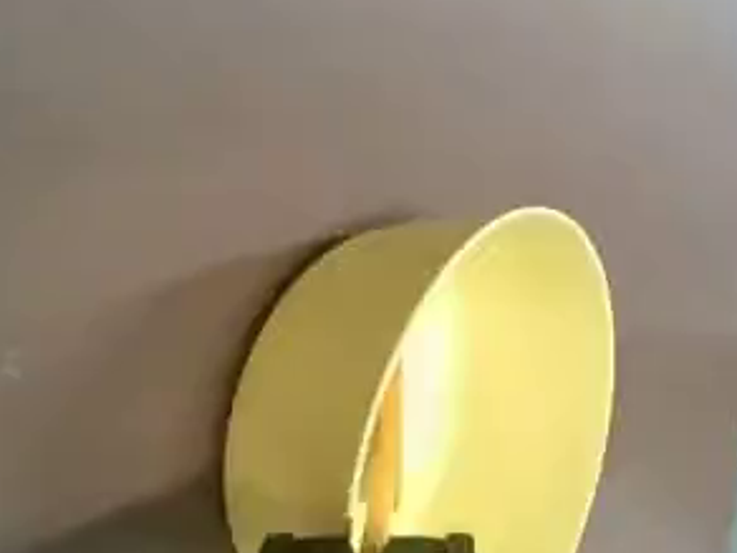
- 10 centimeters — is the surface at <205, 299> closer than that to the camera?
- No.
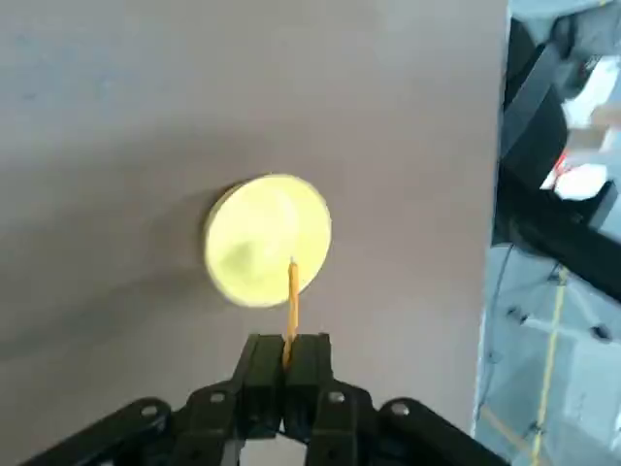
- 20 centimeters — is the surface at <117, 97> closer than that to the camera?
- No.
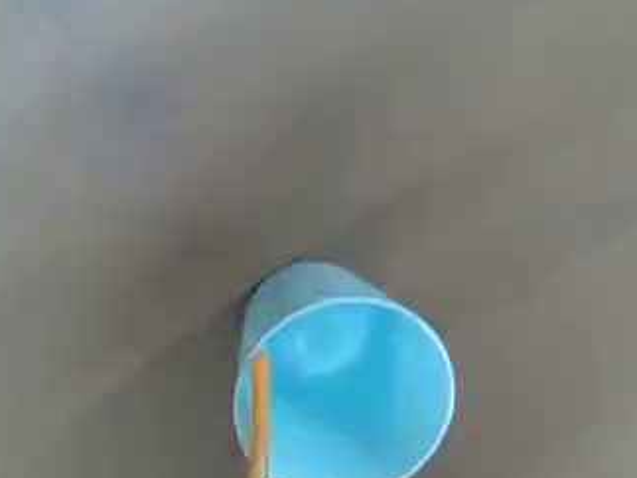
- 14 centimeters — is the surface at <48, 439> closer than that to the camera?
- No.
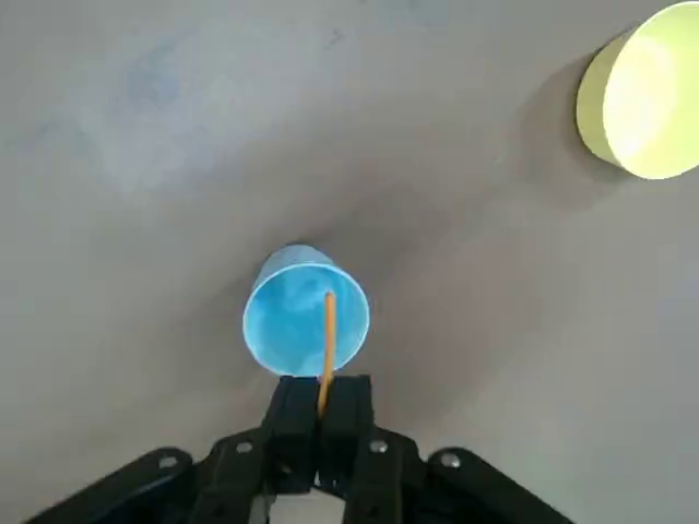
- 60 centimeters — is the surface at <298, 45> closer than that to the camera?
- Yes.
